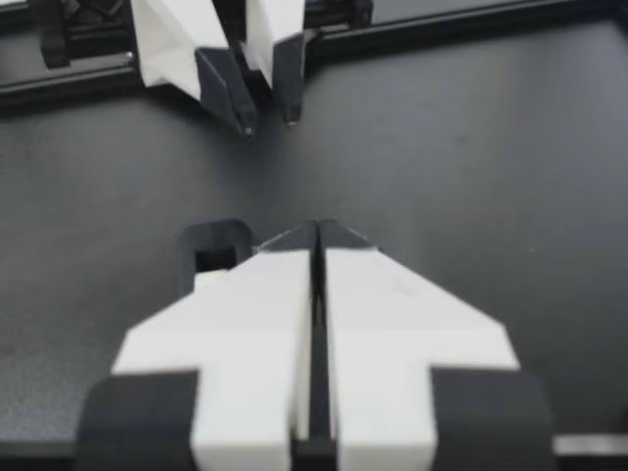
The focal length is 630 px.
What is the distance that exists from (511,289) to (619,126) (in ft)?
0.711

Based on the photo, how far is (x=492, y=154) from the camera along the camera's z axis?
1.777ft

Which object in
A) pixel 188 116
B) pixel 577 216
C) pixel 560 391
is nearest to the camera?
pixel 560 391

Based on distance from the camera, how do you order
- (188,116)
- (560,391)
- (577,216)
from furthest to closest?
(188,116) > (577,216) > (560,391)

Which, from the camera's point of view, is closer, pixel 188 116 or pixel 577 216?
pixel 577 216

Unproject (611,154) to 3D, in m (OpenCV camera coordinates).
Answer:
(0.255, -0.076, 0.529)

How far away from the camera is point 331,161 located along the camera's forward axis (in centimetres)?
55.2

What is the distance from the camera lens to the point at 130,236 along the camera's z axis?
512 millimetres

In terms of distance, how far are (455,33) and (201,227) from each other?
0.396 m

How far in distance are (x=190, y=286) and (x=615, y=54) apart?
48.9 cm

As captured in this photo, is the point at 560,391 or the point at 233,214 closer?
the point at 560,391

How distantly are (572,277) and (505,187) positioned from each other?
99mm

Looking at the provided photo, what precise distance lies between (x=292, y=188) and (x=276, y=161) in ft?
0.127

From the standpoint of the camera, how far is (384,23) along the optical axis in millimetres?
681

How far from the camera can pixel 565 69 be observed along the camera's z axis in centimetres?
61.5

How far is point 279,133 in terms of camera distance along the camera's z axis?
1.907ft

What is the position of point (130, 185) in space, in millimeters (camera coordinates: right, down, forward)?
(-160, -52, 551)

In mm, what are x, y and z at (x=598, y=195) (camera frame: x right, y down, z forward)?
(229, -39, 499)

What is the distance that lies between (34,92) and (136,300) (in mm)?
311

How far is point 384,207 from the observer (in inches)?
20.12

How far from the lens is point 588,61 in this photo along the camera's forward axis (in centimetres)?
62.1

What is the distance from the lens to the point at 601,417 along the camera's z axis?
38.1cm

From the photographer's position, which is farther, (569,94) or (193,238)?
(569,94)
